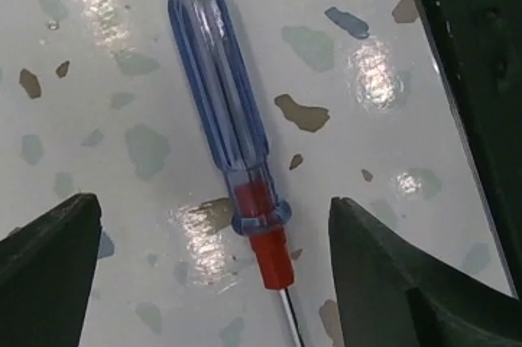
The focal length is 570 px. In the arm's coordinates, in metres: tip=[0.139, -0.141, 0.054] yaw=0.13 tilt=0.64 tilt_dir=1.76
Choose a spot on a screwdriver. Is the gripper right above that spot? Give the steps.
Screwdriver: at (201, 25)
Spot straight below the gripper: (222, 170)
Error right in the image ≈ -0.007 m
Error up in the image ≈ 0.046 m
Image right, in the arm's axes = (cos(yaw), sin(yaw)) = (cos(0.13), sin(0.13)) = (0.992, 0.130)
Image up, in the arm's axes = (-sin(yaw), cos(yaw)) = (-0.130, 0.992)
Move = error right × image right + error up × image up = -0.007 × (0.992, 0.130) + 0.046 × (-0.130, 0.992) = (-0.013, 0.045) m
Goal = tip + move = (0.139, -0.141) + (-0.013, 0.045) = (0.126, -0.096) m
Length of the move = √((-0.013)² + 0.045²) = 0.047 m
Lined up (within 0.02 m)? 0.047 ≥ 0.02, so no
